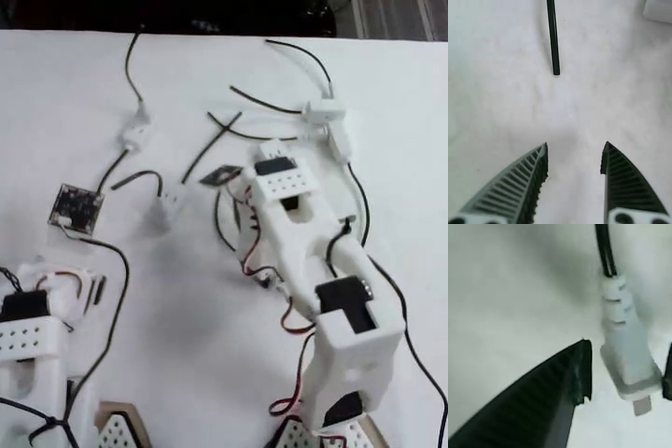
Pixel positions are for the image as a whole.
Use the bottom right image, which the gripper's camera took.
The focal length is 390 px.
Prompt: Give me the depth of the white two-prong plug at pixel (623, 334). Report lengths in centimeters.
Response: Its depth is about 11.5 centimeters.

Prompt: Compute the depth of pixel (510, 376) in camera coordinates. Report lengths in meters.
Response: Roughly 0.161 meters.

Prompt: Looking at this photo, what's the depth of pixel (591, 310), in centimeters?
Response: 12.5 centimeters, roughly.

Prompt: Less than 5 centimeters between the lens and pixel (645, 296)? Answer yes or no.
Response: no

